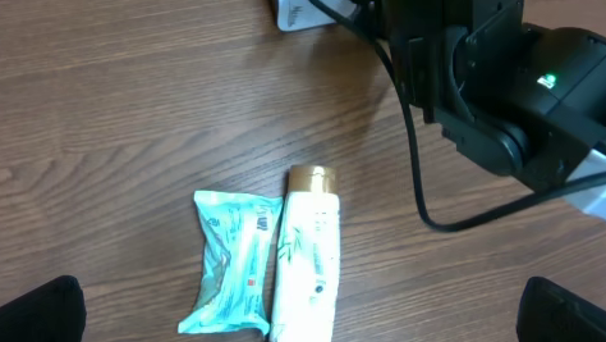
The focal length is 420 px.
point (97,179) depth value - 0.394 m
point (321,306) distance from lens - 0.366 m
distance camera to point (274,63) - 0.442 m
